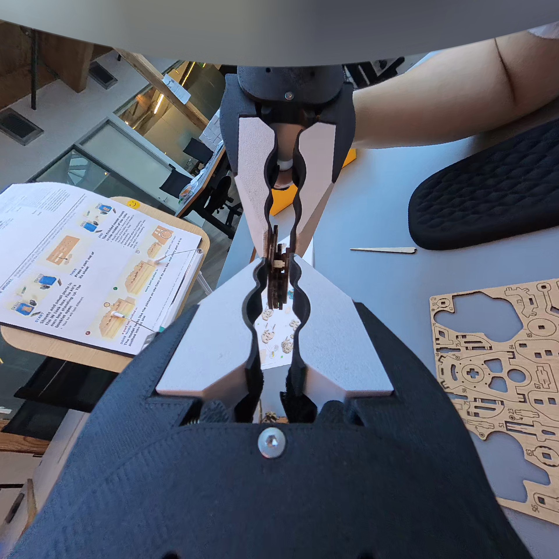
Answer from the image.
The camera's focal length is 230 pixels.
(1) Determine whether the spot at pixel x=18, y=117 or the spot at pixel x=129, y=103 is closer to the camera.
Solution: When the spot at pixel x=18, y=117 and the spot at pixel x=129, y=103 are compared by distance to the camera, the closer is the spot at pixel x=18, y=117.
(2) Distance from camera to the spot at pixel x=52, y=300: does it exceed 60 cm?
Solution: no
(3) How far from the camera would you say the spot at pixel x=447, y=101 is?
Solution: The spot at pixel x=447, y=101 appears at a camera distance of 26.1 cm.
(4) Judging from the image, how far is the spot at pixel x=18, y=117 from the spot at pixel x=129, y=103?
Solution: The direct distance between the spot at pixel x=18, y=117 and the spot at pixel x=129, y=103 works out to 192.8 cm.
(5) Measure the spot at pixel x=447, y=101 to the spot at pixel x=18, y=62, straight line.
Solution: The distance separating the spot at pixel x=447, y=101 and the spot at pixel x=18, y=62 is roughly 584.6 cm.
(6) The spot at pixel x=18, y=62 and the spot at pixel x=123, y=245: which is further from the camera?
Solution: Between the spot at pixel x=18, y=62 and the spot at pixel x=123, y=245, the greater distance from the camera belongs to the spot at pixel x=18, y=62.
(7) How far away does the spot at pixel x=400, y=491 sit from the point where this was shot?
Solution: Seen from the camera, the spot at pixel x=400, y=491 lies at a depth of 4.3 cm.
